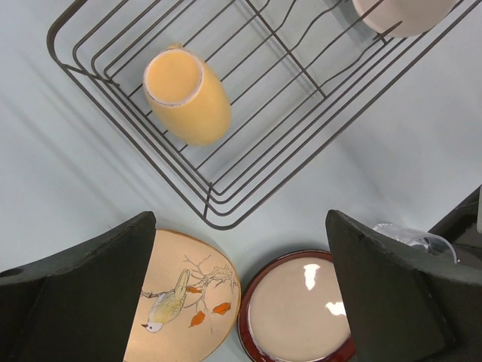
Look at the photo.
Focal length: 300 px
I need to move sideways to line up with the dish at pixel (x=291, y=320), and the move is 3 in to the right.
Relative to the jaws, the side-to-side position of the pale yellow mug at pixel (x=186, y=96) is 2 in to the left.
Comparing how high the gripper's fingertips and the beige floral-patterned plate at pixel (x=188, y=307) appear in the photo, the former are higher.
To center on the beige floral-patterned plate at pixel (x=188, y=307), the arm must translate left.
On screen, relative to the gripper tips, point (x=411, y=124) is higher.
